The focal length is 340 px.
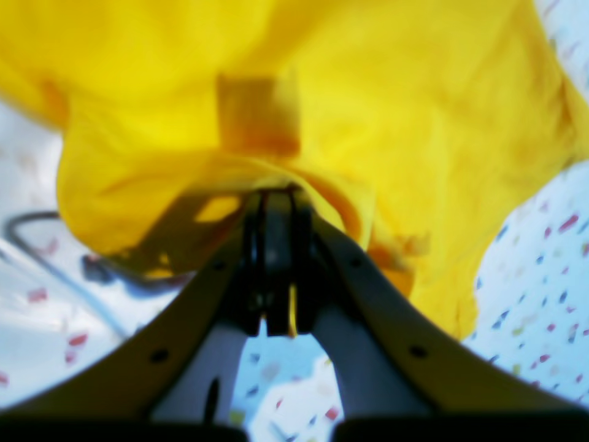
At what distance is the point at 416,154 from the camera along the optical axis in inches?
7.23

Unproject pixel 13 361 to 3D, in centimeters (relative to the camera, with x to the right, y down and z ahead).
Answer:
(-13.9, 6.9, 16.1)

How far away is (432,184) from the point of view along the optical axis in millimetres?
190

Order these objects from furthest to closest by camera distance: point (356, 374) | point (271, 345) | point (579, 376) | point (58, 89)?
1. point (579, 376)
2. point (271, 345)
3. point (58, 89)
4. point (356, 374)

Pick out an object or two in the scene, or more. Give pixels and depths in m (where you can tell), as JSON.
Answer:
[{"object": "T-shirt", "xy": [414, 111], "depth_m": 0.179}, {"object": "thin cable", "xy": [61, 276]}]

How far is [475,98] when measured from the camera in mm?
187

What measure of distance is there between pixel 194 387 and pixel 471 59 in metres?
0.203

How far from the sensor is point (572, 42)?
24.5 cm

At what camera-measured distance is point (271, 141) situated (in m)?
0.167

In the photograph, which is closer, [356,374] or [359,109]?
[356,374]

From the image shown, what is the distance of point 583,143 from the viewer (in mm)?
250

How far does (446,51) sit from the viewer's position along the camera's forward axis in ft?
0.587

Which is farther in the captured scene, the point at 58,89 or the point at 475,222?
the point at 475,222

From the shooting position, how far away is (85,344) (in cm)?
17.1

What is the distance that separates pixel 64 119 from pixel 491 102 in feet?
0.709

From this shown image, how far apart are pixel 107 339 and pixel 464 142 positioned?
22.3 cm

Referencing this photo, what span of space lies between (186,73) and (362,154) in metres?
0.094

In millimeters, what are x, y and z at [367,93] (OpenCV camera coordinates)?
(37, -64, 169)
